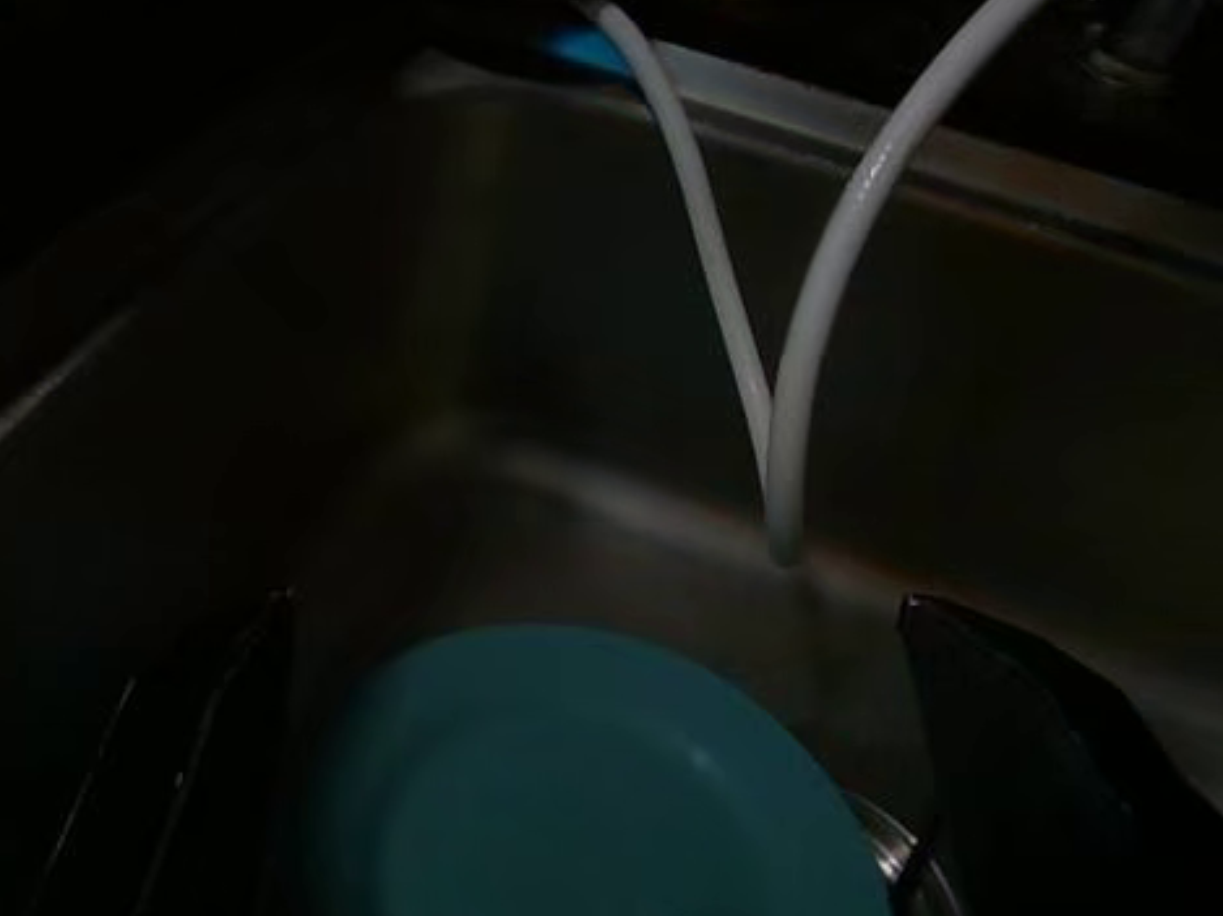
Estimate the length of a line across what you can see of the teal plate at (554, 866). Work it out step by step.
Physical size ~ 21.5 cm
Edges: (303, 866), (874, 866)
Size in pixels = 874 - 303 = 571 px
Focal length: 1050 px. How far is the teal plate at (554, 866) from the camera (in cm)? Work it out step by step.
Depth = focal length * physical size / size in pixels = 1050 * 21.5 / 571 = 39.5 cm
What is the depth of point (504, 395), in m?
0.467
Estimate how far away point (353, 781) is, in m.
0.391
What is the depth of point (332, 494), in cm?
43.4
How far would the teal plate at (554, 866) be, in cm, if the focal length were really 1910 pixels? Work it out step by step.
Depth = focal length * physical size / size in pixels = 1910 * 21.5 / 571 = 71.9 cm
